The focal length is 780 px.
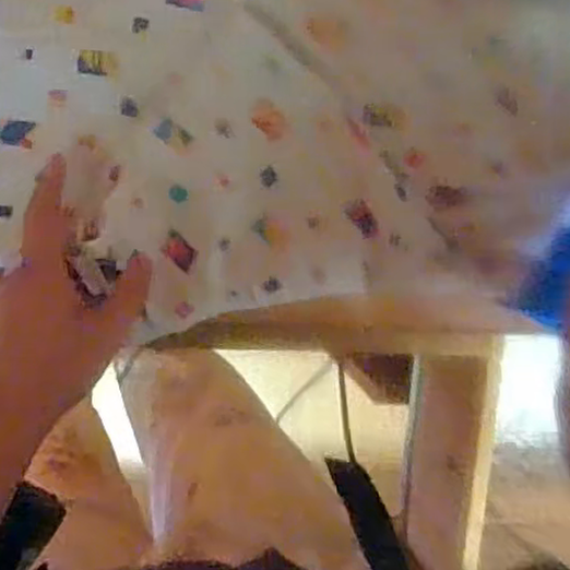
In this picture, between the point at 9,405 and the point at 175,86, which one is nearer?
the point at 9,405

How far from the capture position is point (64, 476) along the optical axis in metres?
0.629

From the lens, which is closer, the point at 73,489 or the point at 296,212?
the point at 296,212

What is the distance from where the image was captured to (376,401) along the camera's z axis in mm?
846

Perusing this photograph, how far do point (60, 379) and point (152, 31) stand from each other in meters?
0.203

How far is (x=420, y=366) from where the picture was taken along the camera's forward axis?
0.788m

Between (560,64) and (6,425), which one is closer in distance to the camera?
(6,425)

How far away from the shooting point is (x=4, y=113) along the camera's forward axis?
43.4 cm

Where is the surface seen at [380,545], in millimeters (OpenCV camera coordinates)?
(59, 164, 526)

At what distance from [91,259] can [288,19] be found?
0.178 meters

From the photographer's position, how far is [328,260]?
1.578 ft

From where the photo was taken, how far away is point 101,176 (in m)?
0.441

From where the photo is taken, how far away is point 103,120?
1.458 ft

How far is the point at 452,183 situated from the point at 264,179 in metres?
0.111

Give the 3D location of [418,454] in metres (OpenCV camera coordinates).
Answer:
(0.128, 0.163, 0.798)

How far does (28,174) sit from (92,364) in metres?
0.123

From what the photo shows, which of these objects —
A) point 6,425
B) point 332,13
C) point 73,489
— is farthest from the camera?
point 73,489

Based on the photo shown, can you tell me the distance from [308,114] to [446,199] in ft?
0.319

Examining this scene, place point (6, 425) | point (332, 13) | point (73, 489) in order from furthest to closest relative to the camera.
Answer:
point (73, 489), point (332, 13), point (6, 425)

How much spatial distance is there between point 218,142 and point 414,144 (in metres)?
0.115

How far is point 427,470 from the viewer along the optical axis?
795 mm

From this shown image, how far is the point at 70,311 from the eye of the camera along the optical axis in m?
0.407

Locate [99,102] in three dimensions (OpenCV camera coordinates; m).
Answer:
(-0.108, -0.107, 0.443)
